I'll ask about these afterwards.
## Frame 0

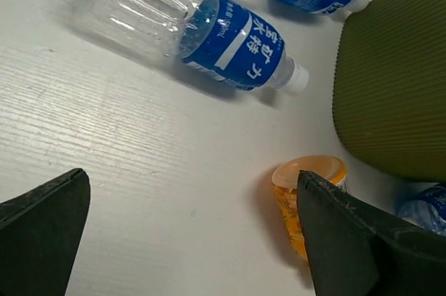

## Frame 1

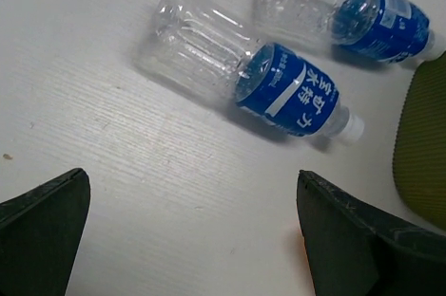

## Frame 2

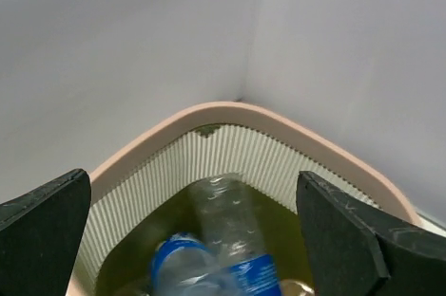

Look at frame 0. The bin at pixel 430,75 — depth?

32 centimeters

